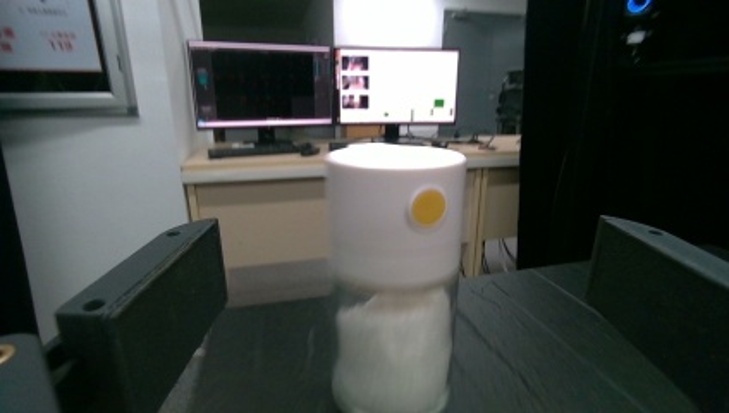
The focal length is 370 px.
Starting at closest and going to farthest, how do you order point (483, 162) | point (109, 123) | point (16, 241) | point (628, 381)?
point (628, 381) < point (16, 241) < point (109, 123) < point (483, 162)

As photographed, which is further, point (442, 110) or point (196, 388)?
point (442, 110)

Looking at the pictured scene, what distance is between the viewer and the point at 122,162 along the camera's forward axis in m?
1.307

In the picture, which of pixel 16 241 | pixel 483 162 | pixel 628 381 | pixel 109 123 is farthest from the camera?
pixel 483 162

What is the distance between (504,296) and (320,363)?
355 mm

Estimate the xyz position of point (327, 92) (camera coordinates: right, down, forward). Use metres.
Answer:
(-0.166, -0.512, 1.665)

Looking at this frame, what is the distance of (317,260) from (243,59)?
898 mm

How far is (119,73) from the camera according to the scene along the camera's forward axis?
1261 millimetres

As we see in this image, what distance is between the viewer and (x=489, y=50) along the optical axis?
11.282 feet

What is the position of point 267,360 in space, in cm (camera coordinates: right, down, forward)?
(-13.4, 21.1, 51.1)

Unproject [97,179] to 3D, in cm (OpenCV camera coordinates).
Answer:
(-93.8, -9.5, 129.7)

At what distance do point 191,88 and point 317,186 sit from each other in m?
0.677

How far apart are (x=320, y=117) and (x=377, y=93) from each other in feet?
0.911

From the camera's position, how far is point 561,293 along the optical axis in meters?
0.675

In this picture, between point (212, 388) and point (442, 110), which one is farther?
point (442, 110)

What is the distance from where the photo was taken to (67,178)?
4.180 feet

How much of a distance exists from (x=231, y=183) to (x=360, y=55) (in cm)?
77.9

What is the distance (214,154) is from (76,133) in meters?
0.439

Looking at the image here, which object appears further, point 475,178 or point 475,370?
point 475,178

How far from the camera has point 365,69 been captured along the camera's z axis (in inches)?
64.77

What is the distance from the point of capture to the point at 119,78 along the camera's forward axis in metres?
1.265

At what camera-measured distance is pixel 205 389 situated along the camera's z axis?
0.457 metres

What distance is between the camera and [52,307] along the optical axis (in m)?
1.353
